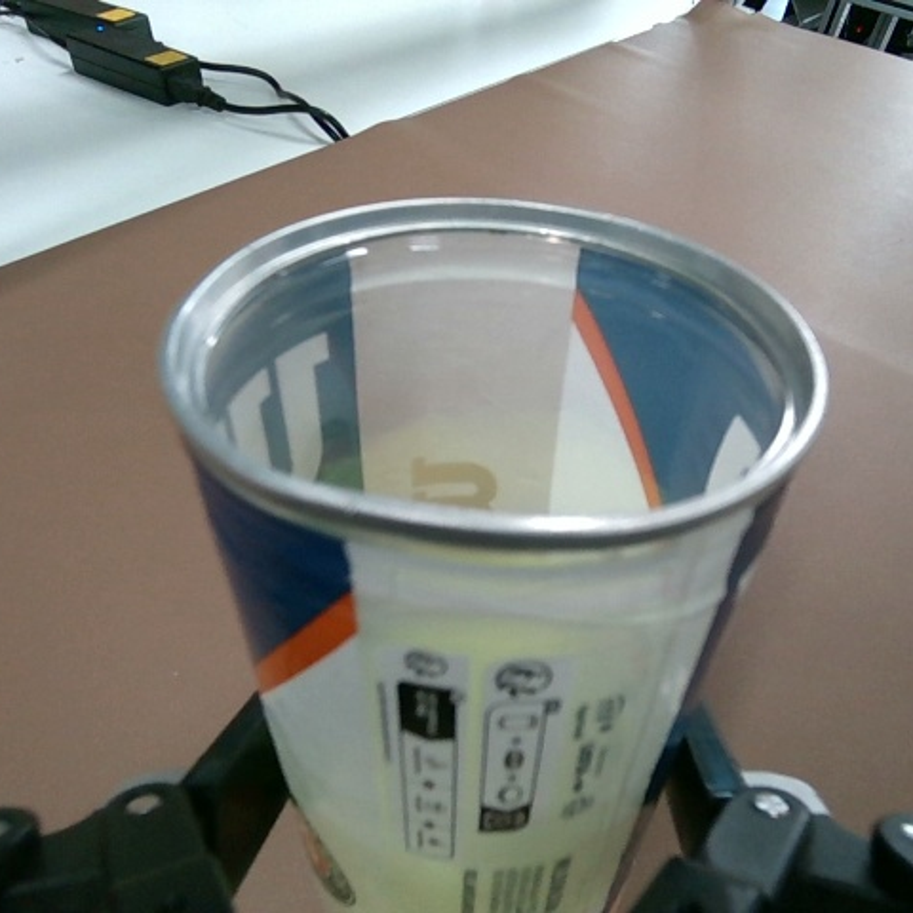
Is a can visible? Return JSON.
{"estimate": true}
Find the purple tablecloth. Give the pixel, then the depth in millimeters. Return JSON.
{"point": null, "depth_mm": null}
